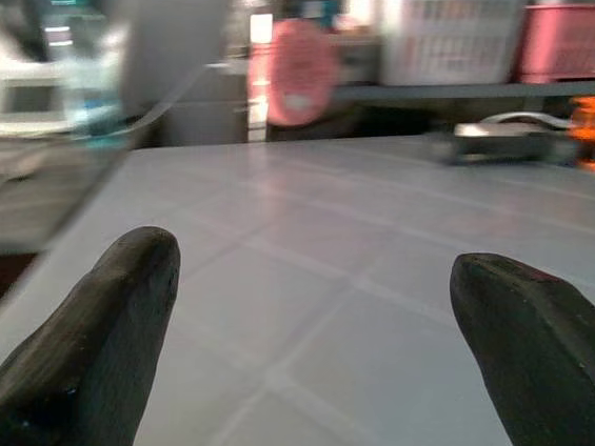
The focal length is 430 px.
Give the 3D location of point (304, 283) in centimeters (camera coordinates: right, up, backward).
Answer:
(0.5, -4.3, -30.2)

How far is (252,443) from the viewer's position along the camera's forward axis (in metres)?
0.18

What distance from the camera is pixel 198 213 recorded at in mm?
428

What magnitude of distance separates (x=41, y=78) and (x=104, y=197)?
0.42 metres

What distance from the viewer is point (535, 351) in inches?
2.74

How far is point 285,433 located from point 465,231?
0.862 feet

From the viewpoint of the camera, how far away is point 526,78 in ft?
2.52

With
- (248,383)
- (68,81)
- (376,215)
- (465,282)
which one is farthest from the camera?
(68,81)

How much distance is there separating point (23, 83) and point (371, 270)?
0.74 m

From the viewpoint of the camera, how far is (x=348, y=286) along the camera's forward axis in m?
0.30

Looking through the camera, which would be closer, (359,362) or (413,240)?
(359,362)

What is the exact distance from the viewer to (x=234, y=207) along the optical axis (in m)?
0.44

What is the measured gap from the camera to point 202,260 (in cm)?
33.5

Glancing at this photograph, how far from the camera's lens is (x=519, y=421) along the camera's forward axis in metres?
0.07

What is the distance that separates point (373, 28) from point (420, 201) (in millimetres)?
411

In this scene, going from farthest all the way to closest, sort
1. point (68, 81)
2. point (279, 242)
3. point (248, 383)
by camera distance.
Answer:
1. point (68, 81)
2. point (279, 242)
3. point (248, 383)

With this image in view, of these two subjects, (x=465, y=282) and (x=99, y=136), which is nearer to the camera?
(x=465, y=282)

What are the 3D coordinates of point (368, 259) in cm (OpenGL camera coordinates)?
(5.5, -2.8, -33.5)

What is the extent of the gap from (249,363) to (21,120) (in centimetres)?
71.1

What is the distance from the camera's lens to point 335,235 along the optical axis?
377 mm

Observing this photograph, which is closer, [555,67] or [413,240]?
[413,240]

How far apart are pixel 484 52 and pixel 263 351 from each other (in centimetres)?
67.5

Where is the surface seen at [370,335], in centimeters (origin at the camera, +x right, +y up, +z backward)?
(4.2, -6.6, -24.9)
